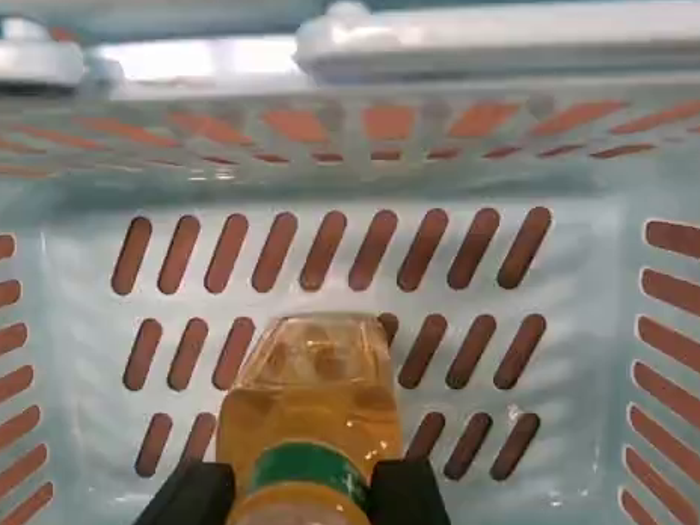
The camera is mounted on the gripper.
(1) depth from camera for pixel (534, 507)
Solution: Around 27.6 cm.
(2) depth from camera for pixel (466, 266)
Solution: Around 25.9 cm.
(3) depth from camera for pixel (503, 521)
Solution: Around 27.3 cm.
(4) depth from camera for pixel (489, 201)
Solution: Around 25.3 cm.
(5) depth from camera for pixel (412, 272)
Solution: Around 26.1 cm.
(6) depth from camera for pixel (429, 208)
Solution: Around 25.5 cm.
